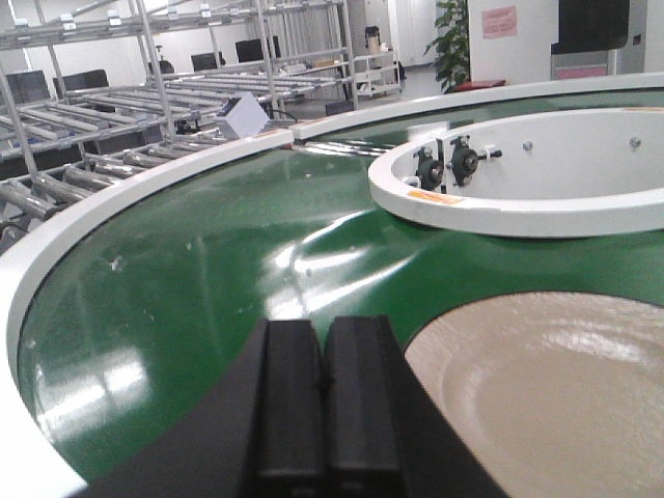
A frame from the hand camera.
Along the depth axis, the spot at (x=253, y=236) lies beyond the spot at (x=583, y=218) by 18.7cm.
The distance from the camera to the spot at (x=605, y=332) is 36.1cm.
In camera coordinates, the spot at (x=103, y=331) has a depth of 53.6cm.
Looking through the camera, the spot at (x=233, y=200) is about 94.7cm away.
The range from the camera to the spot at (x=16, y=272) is 64.7cm.
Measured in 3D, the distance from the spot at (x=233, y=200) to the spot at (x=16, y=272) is 38.8cm.
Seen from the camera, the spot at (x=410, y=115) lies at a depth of 152.8cm.
